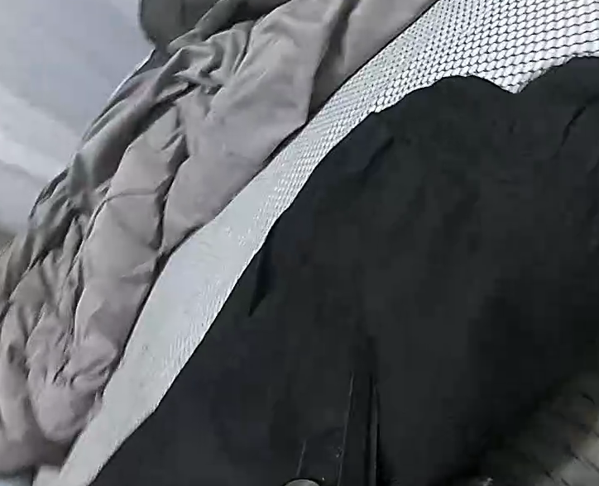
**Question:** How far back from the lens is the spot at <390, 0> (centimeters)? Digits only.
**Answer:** 48

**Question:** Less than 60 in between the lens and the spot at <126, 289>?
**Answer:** yes

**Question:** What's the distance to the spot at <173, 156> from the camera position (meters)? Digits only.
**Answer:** 0.72

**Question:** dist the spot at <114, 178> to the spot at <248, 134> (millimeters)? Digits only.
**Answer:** 314

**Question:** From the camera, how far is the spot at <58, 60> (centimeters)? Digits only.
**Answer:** 215

